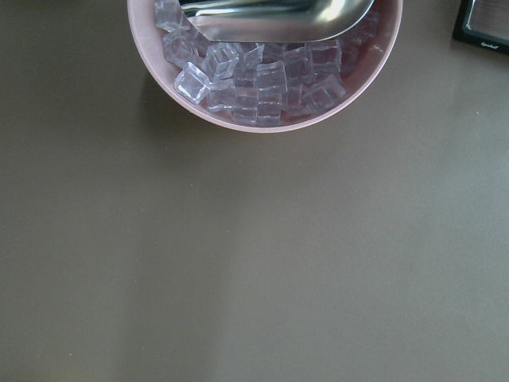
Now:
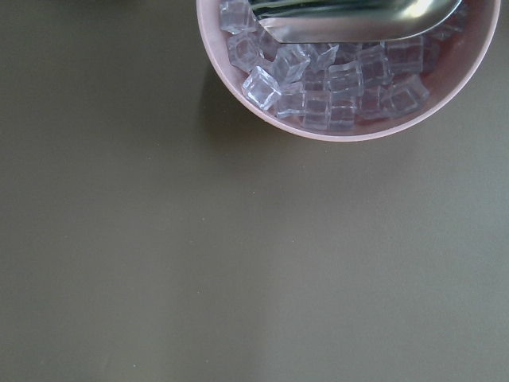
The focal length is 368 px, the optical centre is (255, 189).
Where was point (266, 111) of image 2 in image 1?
[197, 105]
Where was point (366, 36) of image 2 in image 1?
[289, 37]
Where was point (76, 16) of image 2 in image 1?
[19, 9]
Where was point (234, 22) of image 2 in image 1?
[168, 20]
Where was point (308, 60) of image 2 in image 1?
[237, 57]
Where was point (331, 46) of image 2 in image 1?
[257, 45]
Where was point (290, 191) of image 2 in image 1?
[226, 183]
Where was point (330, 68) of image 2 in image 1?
[258, 66]
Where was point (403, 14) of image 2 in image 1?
[320, 17]
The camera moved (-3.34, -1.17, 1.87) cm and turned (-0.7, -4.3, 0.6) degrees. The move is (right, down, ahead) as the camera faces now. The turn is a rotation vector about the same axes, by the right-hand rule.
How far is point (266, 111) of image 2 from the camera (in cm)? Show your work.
Match in image 1: (197, 105)
Lens distortion: small
Without the rotation = (197, 105) rotated by (0.7, 4.3, -0.6) degrees = (224, 102)
Disparity in x = 224 − 266 = -42 px
Pixels from centre = 224 − 255 = -31 px
Depth = (focal length × move right − pixels from centre × move ahead) / disparity = (368 × (-3.34) − (-31) × 1.87) / (-42) = (-1229.12 − (-57.97)) / (-42) = -1171.15 / (-42) = 27.9 cm
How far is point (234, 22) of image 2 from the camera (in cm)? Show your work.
Match in image 1: (168, 20)
Lens distortion: small
Without the rotation = (168, 20) rotated by (0.7, 4.3, -0.6) degrees = (195, 18)
Disparity in x = 195 − 234 = -39 px
Pixels from centre = 195 − 255 = -60 px
Depth = (focal length × move right − pixels from centre × move ahead) / disparity = (368 × (-3.34) − (-60) × 1.87) / (-39) = (-1229.12 − (-112.2)) / (-39) = -1116.92 / (-39) = 28.6 cm
